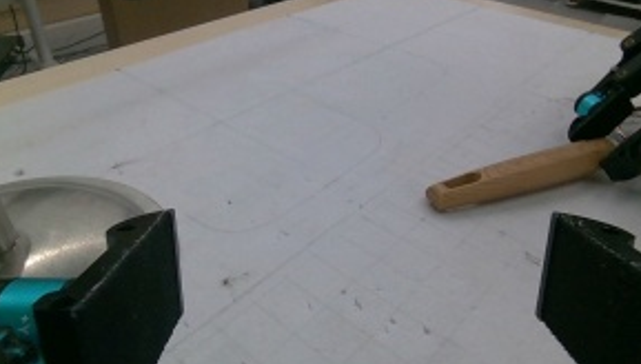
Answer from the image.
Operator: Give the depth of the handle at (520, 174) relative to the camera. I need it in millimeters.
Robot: 269
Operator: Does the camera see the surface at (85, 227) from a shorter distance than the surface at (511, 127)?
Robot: yes
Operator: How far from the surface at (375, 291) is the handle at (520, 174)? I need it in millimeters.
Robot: 115
